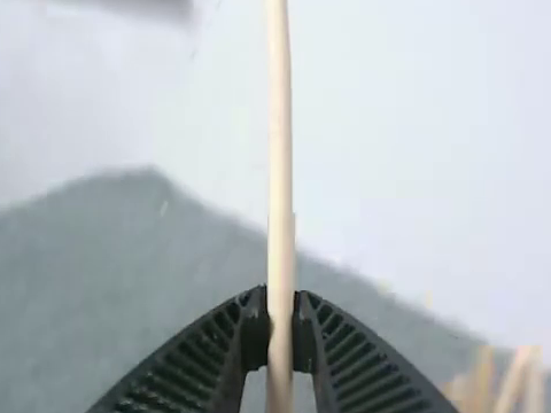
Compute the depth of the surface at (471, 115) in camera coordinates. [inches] roughly 17 inches
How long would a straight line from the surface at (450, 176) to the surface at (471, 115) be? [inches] roughly 2 inches
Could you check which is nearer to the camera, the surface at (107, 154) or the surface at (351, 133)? the surface at (351, 133)
